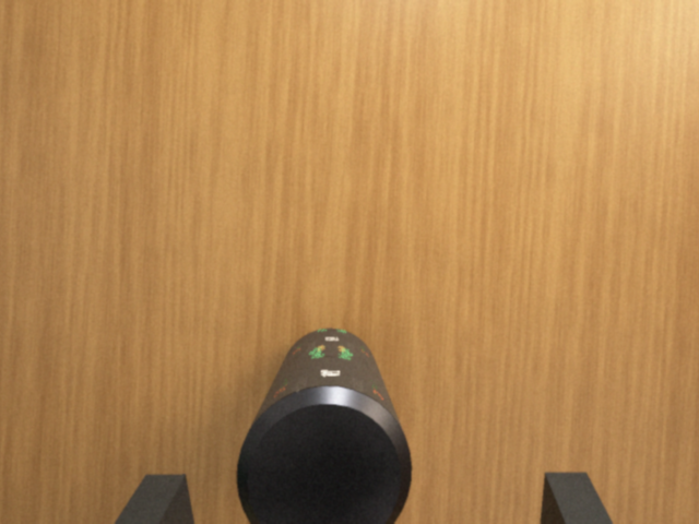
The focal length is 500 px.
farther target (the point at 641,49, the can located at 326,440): The point at 641,49
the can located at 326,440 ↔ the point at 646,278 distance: 23.4 cm
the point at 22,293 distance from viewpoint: 27.7 cm
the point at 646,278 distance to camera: 28.7 cm
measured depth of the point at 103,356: 27.8 cm
